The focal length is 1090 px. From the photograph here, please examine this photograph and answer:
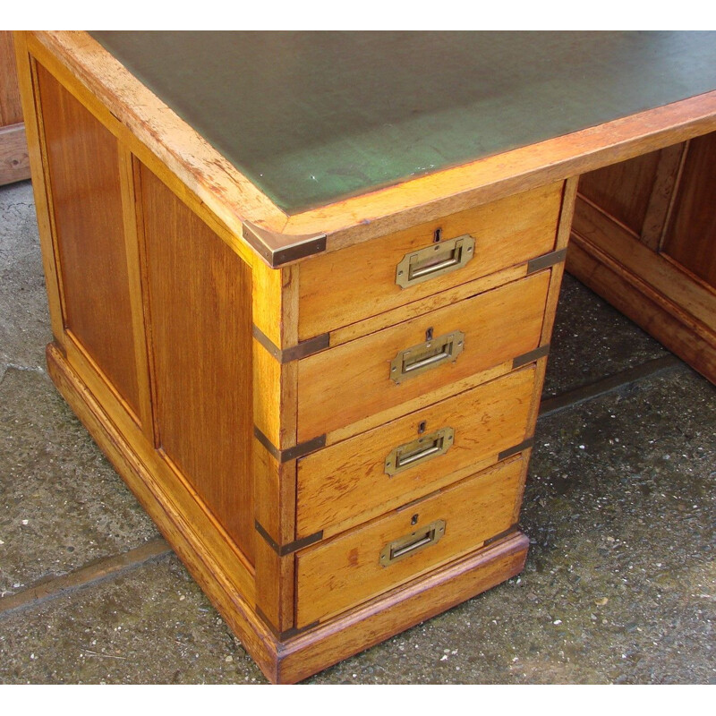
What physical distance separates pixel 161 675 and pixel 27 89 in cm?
112

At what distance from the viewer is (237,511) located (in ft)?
6.24

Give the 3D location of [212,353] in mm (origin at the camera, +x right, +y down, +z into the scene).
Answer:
(-236, -8, 1778)

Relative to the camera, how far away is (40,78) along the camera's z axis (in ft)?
6.64

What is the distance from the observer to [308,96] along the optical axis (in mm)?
1740

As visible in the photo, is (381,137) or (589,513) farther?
(589,513)

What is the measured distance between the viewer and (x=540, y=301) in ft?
5.92

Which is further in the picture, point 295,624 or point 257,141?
point 295,624

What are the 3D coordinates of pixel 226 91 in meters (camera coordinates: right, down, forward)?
(-0.21, -0.42, 1.74)

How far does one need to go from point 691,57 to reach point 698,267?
2.72 ft

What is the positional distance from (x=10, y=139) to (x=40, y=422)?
44.5 inches

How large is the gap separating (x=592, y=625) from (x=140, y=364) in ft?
3.27

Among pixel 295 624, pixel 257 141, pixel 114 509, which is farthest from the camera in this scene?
pixel 114 509

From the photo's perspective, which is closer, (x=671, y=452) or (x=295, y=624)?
(x=295, y=624)

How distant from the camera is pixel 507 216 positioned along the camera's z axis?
1651 millimetres

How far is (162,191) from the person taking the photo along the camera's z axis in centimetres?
173

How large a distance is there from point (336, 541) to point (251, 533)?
0.15 metres

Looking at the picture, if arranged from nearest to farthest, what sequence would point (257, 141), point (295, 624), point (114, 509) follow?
1. point (257, 141)
2. point (295, 624)
3. point (114, 509)

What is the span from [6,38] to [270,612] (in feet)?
6.44

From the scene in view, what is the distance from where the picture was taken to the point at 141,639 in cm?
203

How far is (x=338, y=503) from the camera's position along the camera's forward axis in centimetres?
178

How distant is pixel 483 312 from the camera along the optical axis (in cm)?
174

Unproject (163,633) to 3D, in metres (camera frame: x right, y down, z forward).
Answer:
(-0.36, 0.51, 2.04)
